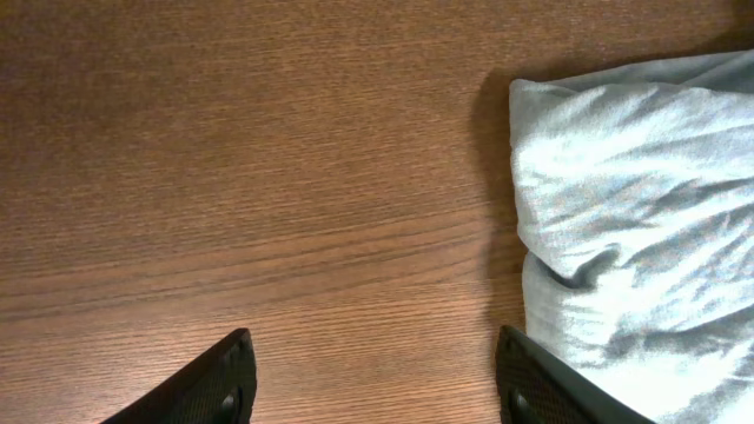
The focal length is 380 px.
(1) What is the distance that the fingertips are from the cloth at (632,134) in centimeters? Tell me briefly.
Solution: The gap is 15.7 cm.
